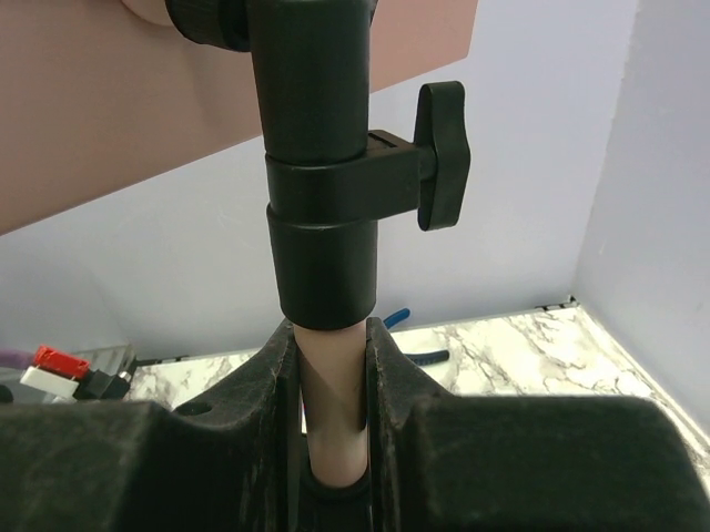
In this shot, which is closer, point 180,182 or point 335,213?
point 335,213

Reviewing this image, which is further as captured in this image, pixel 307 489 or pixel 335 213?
pixel 307 489

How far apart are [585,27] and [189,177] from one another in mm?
526

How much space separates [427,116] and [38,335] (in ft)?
2.47

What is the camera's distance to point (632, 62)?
546 millimetres

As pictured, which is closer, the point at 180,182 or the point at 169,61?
the point at 169,61

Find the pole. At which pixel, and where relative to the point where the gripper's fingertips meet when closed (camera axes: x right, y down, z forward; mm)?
[334,432], offset (-1, 27, -27)

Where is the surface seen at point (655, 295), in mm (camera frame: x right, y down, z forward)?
(394, 35, 571)

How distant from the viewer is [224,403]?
7.6cm

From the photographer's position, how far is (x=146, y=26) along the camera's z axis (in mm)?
101

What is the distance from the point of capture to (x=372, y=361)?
106 millimetres

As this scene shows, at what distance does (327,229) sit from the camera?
0.09 m

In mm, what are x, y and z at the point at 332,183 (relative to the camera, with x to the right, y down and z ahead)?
(-5, -18, 90)

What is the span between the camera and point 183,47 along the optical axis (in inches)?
4.30

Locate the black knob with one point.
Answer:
[444,154]

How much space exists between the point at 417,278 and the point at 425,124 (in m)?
0.59

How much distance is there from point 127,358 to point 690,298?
2.583 feet

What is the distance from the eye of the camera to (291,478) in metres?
0.10

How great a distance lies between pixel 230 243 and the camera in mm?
610
